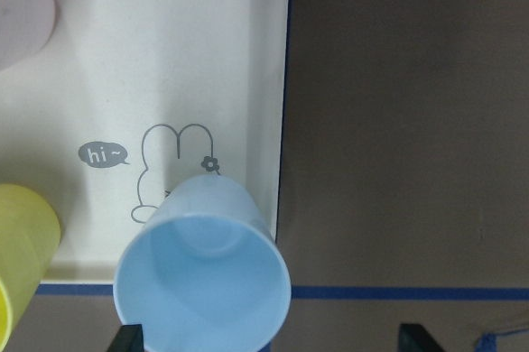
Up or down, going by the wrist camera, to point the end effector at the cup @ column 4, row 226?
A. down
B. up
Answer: B.
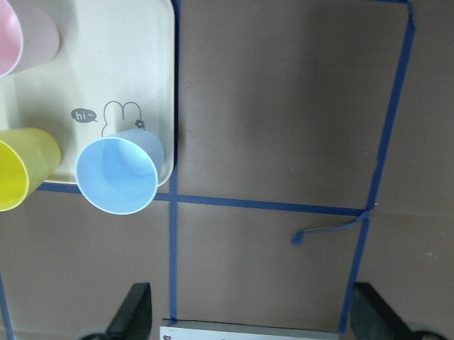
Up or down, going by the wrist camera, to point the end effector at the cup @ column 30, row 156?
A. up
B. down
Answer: A.
